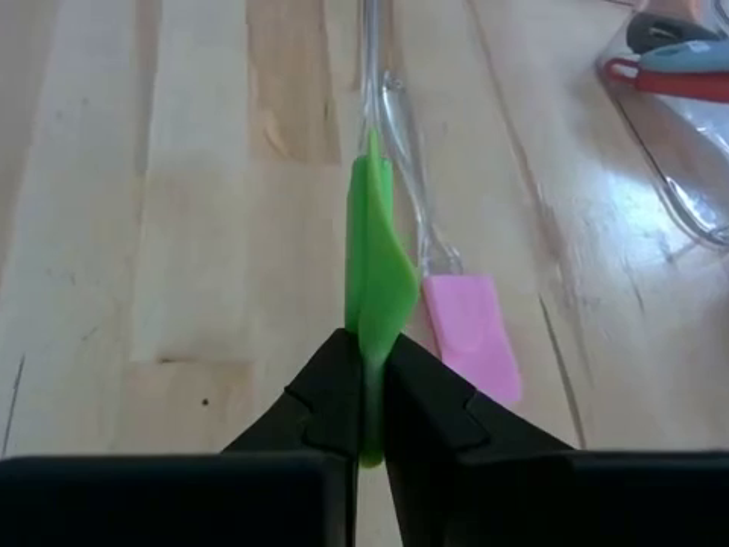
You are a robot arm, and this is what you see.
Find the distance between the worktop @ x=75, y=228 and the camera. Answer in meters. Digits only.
0.185
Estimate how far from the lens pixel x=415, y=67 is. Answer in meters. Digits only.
0.280
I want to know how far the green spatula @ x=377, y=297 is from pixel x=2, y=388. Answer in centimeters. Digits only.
14.1
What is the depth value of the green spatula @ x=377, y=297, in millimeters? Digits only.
95
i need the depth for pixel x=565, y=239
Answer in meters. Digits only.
0.255
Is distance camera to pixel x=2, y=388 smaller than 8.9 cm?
No
